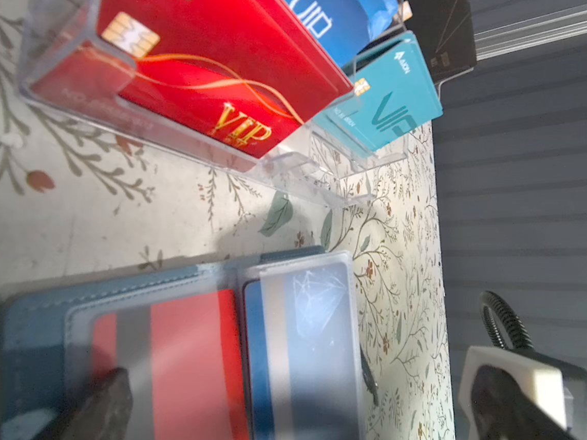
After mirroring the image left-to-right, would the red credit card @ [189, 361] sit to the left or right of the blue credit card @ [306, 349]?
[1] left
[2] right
[2] right
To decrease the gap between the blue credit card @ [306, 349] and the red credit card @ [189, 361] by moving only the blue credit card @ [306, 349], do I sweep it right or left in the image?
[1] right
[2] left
[2] left
